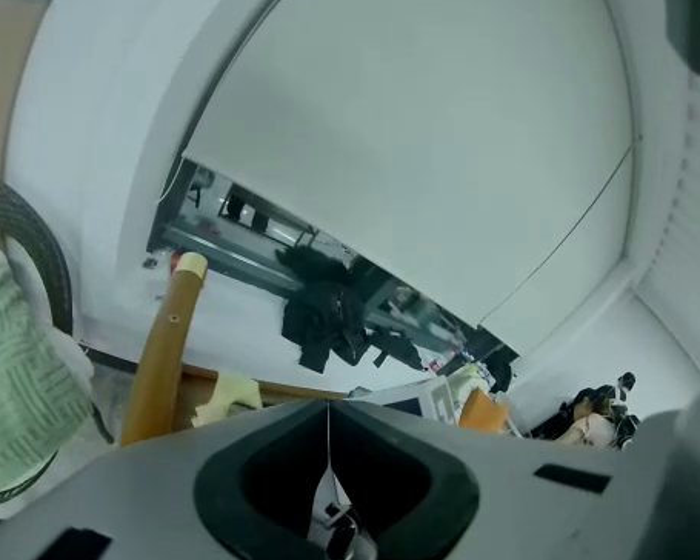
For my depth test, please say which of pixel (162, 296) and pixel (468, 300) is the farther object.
pixel (468, 300)
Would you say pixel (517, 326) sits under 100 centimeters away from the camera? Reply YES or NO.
NO
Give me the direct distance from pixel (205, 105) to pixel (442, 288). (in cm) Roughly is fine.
around 113 centimeters
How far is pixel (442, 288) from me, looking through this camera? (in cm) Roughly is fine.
around 109 centimeters
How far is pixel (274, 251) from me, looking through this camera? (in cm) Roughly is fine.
around 120 centimeters
